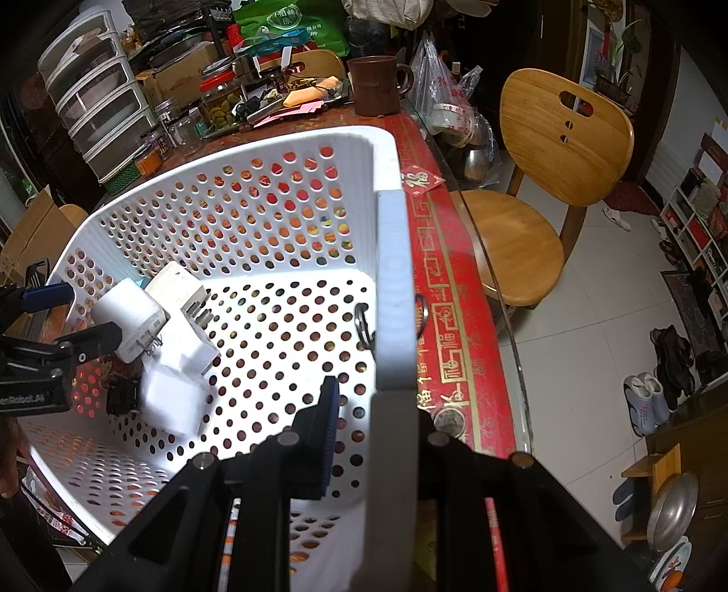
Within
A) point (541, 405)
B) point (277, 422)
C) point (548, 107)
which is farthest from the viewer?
point (541, 405)

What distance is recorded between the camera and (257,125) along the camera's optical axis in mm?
469

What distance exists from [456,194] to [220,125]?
0.58m

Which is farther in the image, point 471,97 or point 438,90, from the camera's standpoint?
point 471,97

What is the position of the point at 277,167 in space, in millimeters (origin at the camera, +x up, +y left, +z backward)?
(107, 62, -179)

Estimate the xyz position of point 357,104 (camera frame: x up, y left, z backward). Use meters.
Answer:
(0.403, 0.008, -0.431)

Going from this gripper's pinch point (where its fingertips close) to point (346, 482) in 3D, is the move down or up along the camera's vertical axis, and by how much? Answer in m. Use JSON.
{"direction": "down", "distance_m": 0.075}

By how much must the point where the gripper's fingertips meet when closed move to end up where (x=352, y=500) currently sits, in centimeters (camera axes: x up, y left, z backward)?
(-8.7, 0.7, -2.5)

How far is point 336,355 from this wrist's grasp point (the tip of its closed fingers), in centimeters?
7.4

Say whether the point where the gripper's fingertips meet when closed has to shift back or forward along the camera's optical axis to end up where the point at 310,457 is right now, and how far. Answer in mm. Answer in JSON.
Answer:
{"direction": "back", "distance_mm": 53}

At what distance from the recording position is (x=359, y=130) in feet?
0.45

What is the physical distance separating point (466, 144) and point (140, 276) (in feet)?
2.98

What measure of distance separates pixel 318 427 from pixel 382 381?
3.8 cm

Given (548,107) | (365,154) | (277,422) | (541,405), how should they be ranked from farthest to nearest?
1. (541,405)
2. (548,107)
3. (277,422)
4. (365,154)

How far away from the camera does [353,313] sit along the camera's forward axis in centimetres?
21.5

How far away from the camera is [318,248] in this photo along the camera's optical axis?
218mm

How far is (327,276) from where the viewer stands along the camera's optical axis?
0.23 m

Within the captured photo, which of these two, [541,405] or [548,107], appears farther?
[541,405]

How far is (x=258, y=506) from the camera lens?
52 millimetres

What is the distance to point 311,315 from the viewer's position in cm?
21.8

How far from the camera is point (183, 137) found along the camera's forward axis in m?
0.46

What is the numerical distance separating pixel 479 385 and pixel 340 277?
13.9 cm

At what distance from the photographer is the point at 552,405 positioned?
80.7 cm

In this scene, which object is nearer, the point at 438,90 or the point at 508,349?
the point at 508,349

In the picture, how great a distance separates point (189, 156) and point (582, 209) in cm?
105.0

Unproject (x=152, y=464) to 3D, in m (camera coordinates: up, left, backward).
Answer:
(-0.139, 0.191, -0.173)

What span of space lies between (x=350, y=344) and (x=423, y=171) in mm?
250
